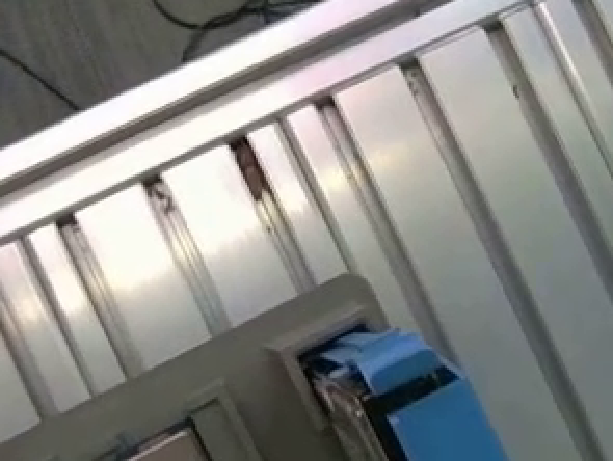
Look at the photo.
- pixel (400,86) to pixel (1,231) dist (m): 0.179
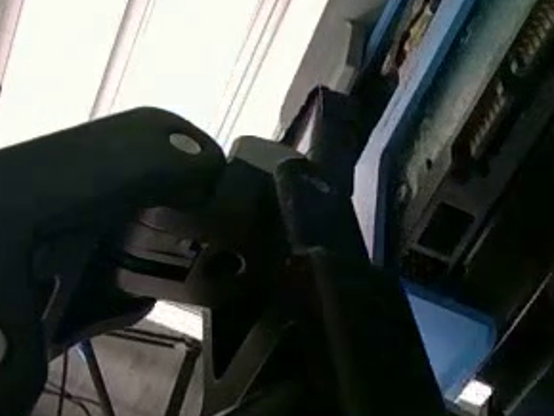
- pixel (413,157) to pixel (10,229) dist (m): 0.066
